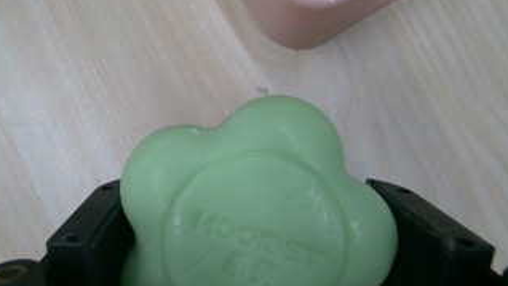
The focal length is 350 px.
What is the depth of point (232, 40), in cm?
16.0
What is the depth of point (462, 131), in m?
0.15
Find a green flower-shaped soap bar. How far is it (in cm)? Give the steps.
Position in the image: (265, 234)
Edges: (134, 230), (395, 230)
Size in pixels = 395 - 134 = 261 px
Physical size ≈ 5.5 cm
Depth = focal length · physical size / size in pixels = 350 · 5.5 / 261 = 7.4 cm
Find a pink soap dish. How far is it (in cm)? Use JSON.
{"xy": [304, 11], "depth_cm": 13.1}
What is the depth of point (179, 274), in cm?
6.9
